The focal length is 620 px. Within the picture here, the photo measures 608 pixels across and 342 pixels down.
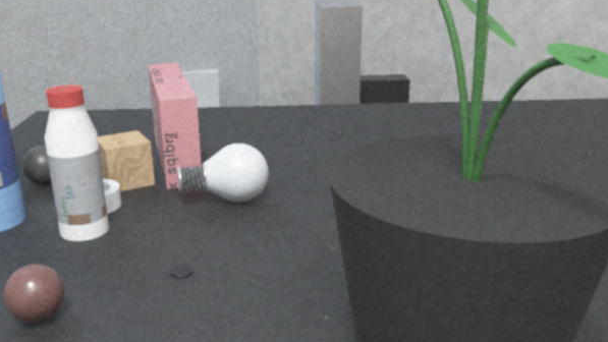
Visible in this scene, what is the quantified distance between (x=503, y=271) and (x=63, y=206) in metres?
0.385

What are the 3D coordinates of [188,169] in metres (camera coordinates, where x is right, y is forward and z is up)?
(-0.111, 0.584, 0.001)

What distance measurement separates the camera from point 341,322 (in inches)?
16.56

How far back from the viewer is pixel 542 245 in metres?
0.257

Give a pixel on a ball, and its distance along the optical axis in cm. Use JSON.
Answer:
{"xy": [37, 166], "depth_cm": 62.3}

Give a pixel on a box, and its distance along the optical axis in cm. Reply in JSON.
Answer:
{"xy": [174, 120], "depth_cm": 61.4}

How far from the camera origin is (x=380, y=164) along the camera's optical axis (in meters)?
0.340

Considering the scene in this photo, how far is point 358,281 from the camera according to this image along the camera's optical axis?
1.019ft

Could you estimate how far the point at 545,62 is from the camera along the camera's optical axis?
0.860ft

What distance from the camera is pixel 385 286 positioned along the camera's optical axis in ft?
0.959

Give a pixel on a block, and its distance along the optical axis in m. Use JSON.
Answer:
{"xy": [126, 160], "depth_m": 0.626}

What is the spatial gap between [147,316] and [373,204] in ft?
0.695

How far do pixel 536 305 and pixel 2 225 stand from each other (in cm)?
46.2

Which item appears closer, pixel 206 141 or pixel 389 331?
pixel 389 331

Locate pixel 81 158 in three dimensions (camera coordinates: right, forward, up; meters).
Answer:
(-0.187, 0.504, 0.011)

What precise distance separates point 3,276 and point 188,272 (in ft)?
0.489

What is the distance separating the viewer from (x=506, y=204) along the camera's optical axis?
291 mm

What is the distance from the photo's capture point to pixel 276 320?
0.421 metres
